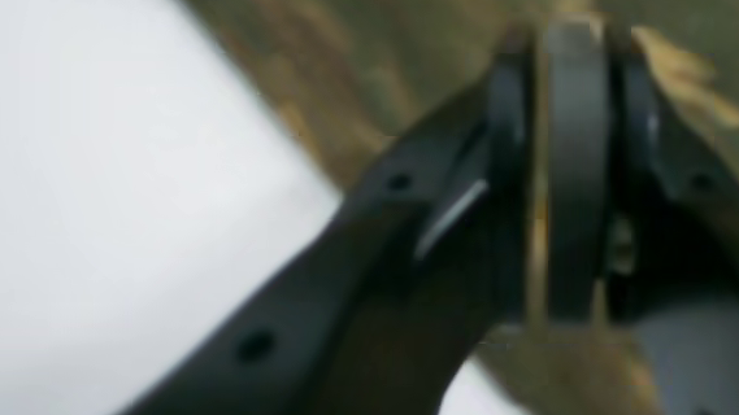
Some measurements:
Question: Which is closer to the camera if you compare the spot at pixel (42,11) and the spot at pixel (325,367)?
Answer: The spot at pixel (325,367).

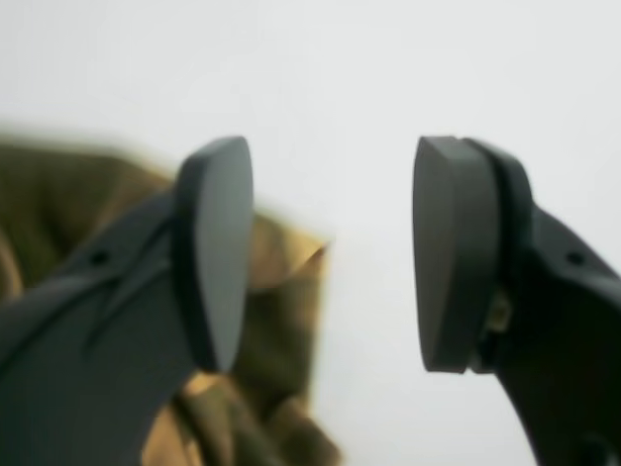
Question: Which is closer to the camera if you compare the spot at pixel (519,254) and the spot at pixel (372,56)?
Answer: The spot at pixel (519,254).

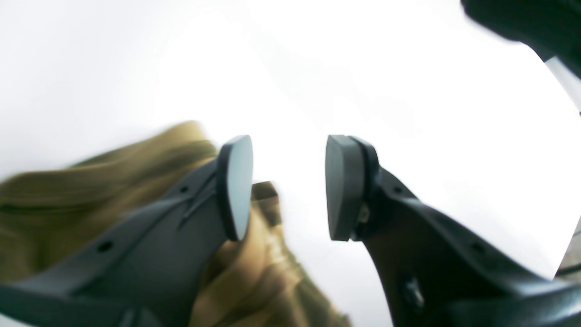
Question: Which is closer to the camera if you compare the spot at pixel (115,239) and the spot at pixel (351,97)?
Answer: The spot at pixel (115,239).

